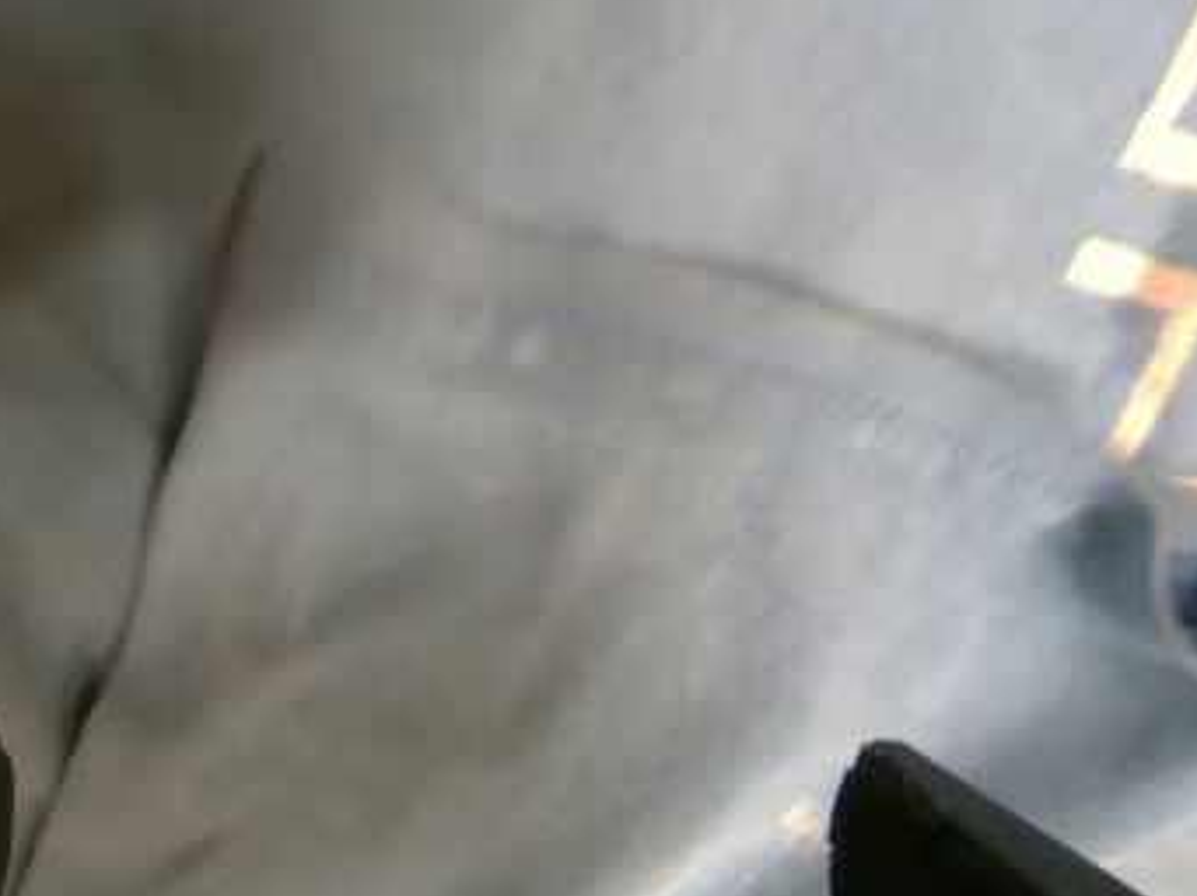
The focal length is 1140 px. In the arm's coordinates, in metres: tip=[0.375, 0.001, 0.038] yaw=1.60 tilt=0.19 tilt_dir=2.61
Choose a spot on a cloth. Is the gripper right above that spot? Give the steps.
Cloth: at (523, 271)
Going straight down, the gripper lands at: (386, 543)
Gap right in the image ≈ 0.016 m
Gap up in the image ≈ 0.034 m
Image right, in the arm's axes = (cos(yaw), sin(yaw)) = (cos(1.60), sin(1.60)) = (-0.029, 1.000)
Image up, in the arm's axes = (-sin(yaw), cos(yaw)) = (-1.000, -0.029)
Move = gap right * image right + gap up * image up = 0.016 * (-0.029, 1.000) + 0.034 * (-1.000, -0.029) = (-0.034, 0.015) m
New position = tip + move = (0.375, 0.001) + (-0.034, 0.015) = (0.341, 0.016) m
Distance to move = sqrt((-0.034)^2 + 0.015^2) = 0.037 m
Lined up (within 0.02 m)? 0.037 >= 0.02, so no
